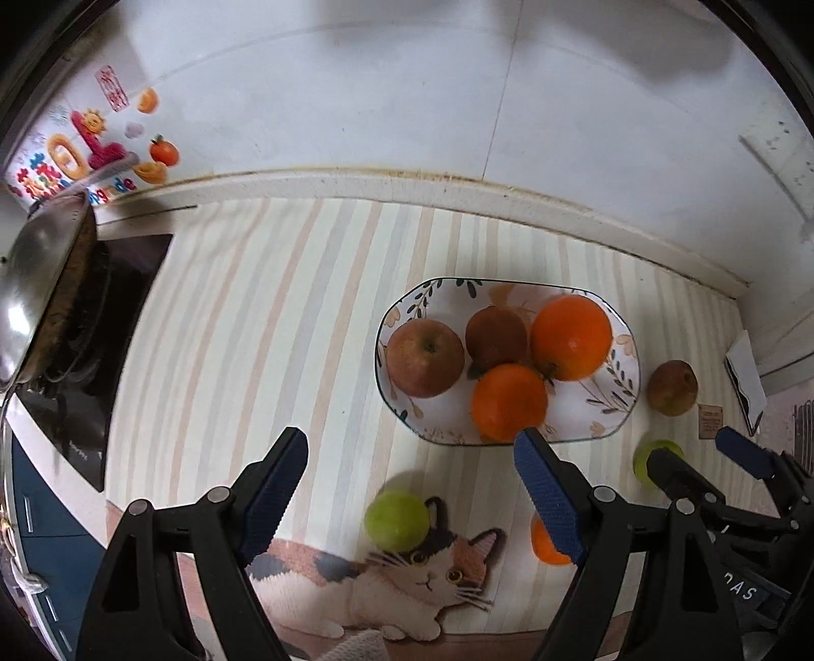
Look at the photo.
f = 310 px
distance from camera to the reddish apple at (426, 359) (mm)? 232 millimeters
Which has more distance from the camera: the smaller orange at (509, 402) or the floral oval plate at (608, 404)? The floral oval plate
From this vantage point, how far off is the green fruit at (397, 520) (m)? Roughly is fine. 0.21 meters
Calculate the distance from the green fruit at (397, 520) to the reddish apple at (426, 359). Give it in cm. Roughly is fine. 12 centimeters
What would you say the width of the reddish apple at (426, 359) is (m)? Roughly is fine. 0.06 meters
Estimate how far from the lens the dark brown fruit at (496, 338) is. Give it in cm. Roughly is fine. 25 centimeters
